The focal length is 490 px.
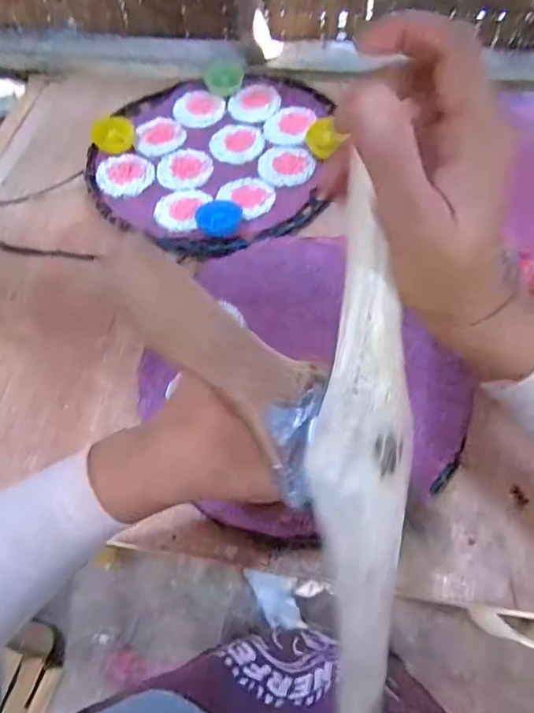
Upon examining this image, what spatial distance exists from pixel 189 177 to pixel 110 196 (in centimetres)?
11.1

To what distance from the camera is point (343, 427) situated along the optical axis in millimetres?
207

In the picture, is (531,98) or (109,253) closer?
(109,253)

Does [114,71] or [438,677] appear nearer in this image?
[114,71]

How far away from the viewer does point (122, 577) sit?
126.1 centimetres

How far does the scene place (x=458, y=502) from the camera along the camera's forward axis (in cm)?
46.9

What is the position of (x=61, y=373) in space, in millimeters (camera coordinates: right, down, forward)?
(-233, 19, 553)

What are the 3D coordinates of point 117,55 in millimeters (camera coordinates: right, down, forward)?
(-264, -532, 861)

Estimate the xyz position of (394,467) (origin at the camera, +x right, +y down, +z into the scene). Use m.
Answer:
(0.058, 0.051, 0.223)

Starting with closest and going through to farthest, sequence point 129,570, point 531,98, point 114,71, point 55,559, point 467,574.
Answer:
point 55,559 < point 467,574 < point 531,98 < point 114,71 < point 129,570

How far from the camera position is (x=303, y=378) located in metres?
0.220

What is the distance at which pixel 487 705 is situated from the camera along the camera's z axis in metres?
1.026

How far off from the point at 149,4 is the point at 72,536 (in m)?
0.936

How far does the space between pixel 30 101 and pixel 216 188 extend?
393 millimetres

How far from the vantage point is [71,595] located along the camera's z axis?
1.233 meters

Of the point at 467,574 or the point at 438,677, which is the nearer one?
the point at 467,574

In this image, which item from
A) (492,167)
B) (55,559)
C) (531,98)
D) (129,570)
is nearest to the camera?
(492,167)

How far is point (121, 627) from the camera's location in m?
1.222

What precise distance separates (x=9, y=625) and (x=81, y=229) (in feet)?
1.618

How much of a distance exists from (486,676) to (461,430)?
876mm

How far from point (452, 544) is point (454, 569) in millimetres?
21

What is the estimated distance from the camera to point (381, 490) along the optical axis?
21.8cm

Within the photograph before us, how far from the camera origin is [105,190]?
667 millimetres
